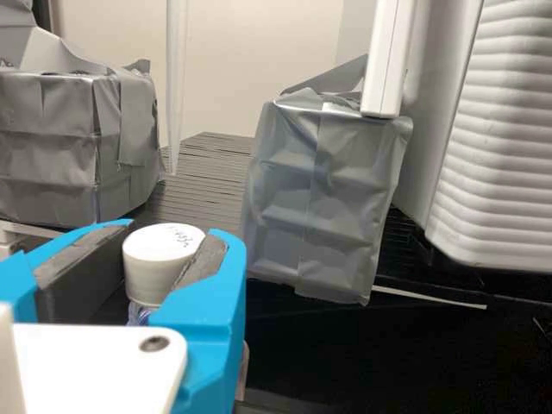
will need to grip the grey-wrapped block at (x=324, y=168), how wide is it 8.3 cm
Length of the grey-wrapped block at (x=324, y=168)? 16.0 cm
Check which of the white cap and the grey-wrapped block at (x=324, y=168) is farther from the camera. the grey-wrapped block
